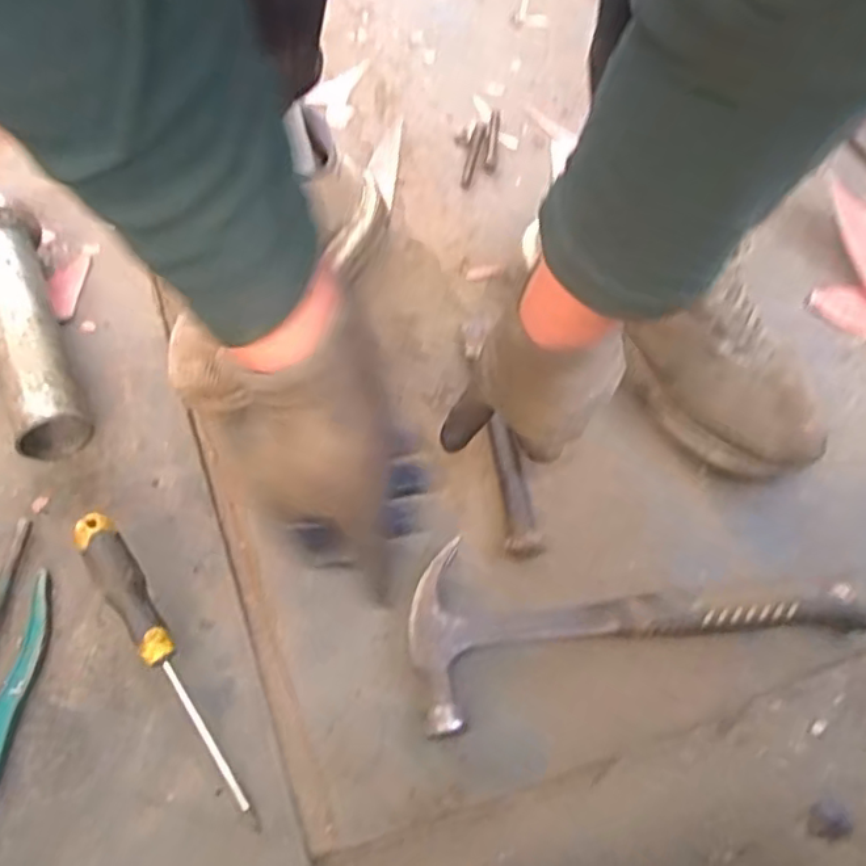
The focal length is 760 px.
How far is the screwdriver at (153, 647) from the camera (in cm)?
51.7
